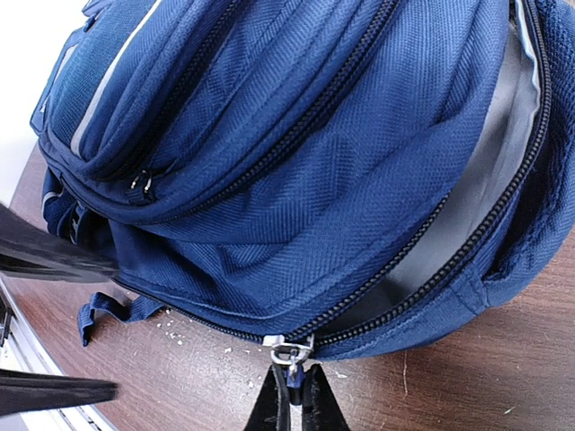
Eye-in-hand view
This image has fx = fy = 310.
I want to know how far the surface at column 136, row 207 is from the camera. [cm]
9.5 cm
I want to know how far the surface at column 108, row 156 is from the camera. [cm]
8.9 cm
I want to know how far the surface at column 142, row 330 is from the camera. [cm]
19.7 cm
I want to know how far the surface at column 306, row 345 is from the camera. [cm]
7.3 cm
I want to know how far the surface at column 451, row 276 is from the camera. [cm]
6.7 cm
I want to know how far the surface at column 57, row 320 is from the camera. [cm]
24.8 cm
